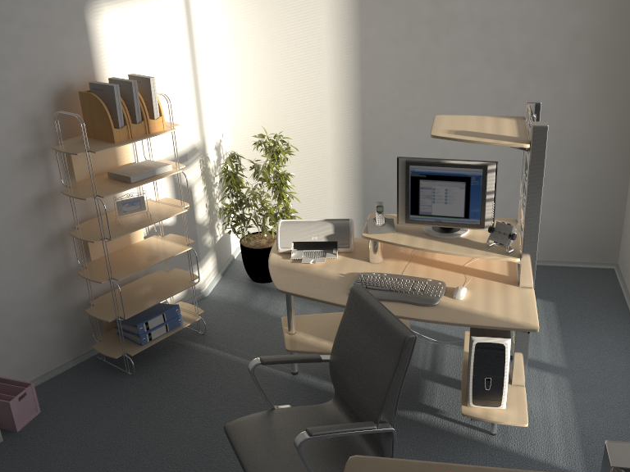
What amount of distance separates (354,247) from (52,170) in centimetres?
175

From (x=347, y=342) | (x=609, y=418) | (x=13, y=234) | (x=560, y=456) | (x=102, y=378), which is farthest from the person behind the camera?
(x=102, y=378)

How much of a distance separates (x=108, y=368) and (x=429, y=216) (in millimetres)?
2167

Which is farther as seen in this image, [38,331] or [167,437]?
[38,331]

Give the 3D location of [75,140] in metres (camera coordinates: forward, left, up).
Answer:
(4.10, 1.32, 0.52)

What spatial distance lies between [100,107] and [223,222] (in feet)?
6.06

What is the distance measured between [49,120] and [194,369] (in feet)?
5.41

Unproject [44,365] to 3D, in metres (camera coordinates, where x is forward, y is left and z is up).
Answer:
(4.39, 1.60, -0.77)

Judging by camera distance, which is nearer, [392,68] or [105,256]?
[105,256]

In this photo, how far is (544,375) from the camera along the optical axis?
4.16 meters

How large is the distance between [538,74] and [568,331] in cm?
178

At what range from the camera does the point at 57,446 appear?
12.5 feet

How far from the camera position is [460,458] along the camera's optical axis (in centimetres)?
354

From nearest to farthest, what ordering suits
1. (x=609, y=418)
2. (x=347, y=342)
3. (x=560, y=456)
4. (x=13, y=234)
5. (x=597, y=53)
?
1. (x=347, y=342)
2. (x=560, y=456)
3. (x=609, y=418)
4. (x=13, y=234)
5. (x=597, y=53)

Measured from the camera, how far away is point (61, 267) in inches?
171

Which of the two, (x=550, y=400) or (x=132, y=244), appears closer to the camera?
(x=550, y=400)

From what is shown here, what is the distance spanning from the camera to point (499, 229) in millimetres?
3665

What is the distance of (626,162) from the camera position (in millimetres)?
5099

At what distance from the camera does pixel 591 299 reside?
16.3 feet

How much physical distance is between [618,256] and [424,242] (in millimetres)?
2324

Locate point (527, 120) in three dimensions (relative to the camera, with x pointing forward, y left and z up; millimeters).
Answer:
(3759, -1106, 605)

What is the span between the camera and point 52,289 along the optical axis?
14.2 feet

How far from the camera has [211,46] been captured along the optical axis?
5280 mm
